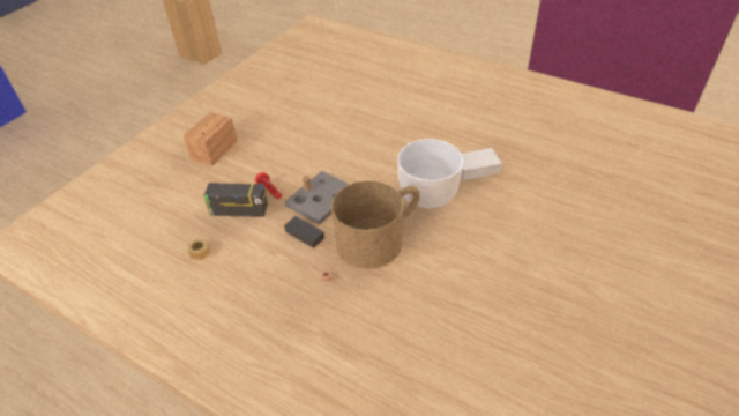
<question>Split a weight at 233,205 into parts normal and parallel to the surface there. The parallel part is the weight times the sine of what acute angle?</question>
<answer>90 degrees</answer>
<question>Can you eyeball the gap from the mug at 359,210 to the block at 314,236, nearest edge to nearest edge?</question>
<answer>17 mm</answer>
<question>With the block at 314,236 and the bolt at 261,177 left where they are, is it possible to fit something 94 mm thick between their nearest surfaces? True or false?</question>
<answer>False</answer>
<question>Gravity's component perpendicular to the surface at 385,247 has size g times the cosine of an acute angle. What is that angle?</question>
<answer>89 degrees</answer>
